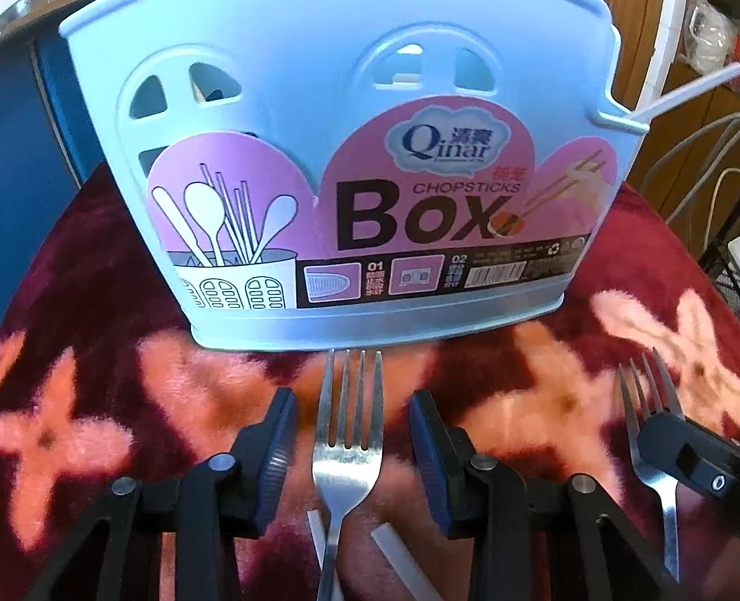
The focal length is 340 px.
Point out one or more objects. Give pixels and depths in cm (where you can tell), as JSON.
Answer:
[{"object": "steel fork", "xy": [347, 473], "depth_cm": 10.3}, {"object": "white stick", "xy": [686, 93]}]

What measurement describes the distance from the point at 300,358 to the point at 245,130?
0.302ft

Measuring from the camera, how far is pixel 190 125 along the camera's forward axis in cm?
6.6

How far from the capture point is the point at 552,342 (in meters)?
0.145

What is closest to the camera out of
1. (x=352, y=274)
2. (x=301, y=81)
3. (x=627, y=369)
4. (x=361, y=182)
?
(x=301, y=81)

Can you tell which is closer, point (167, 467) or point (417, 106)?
point (417, 106)

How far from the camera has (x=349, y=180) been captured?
8.3cm

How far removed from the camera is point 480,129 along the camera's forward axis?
7.6cm

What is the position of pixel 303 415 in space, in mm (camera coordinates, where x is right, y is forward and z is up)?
(-24, 119, -42)

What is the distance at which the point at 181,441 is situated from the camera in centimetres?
10.7

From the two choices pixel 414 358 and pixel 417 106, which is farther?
pixel 414 358

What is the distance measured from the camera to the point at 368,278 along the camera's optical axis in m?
0.114

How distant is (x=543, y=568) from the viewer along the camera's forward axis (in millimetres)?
78

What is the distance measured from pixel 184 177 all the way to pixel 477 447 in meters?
0.128

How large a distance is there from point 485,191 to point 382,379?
0.078m

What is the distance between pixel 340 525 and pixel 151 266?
169 mm

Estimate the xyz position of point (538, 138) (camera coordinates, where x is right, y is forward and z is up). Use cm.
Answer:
(4.8, 8.1, 4.6)

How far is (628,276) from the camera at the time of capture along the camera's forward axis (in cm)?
18.2
